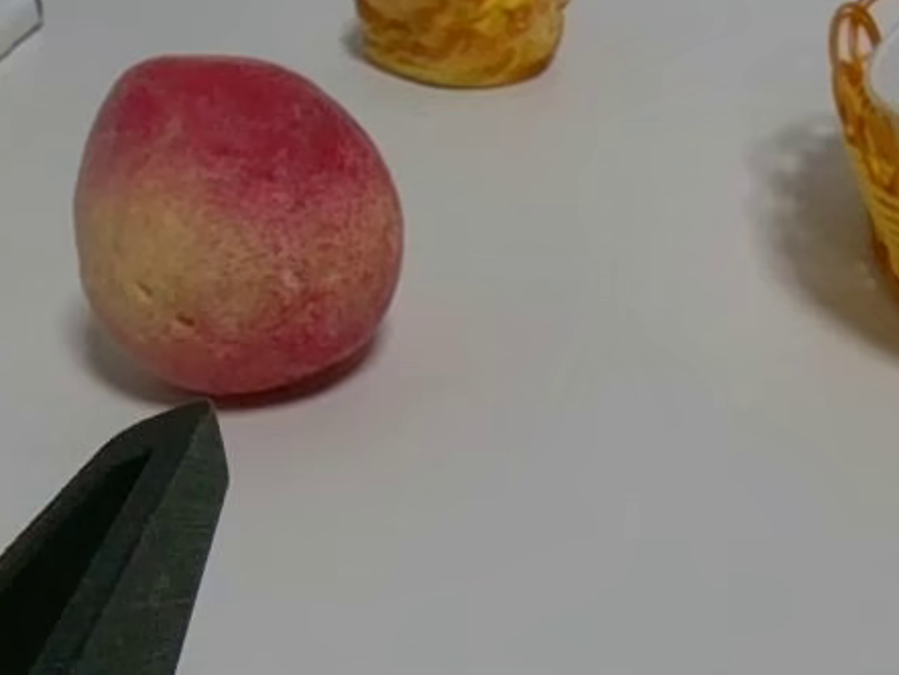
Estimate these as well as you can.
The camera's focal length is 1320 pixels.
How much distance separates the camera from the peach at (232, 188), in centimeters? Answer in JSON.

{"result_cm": 28.1}

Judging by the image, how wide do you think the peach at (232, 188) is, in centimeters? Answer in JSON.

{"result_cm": 7.1}

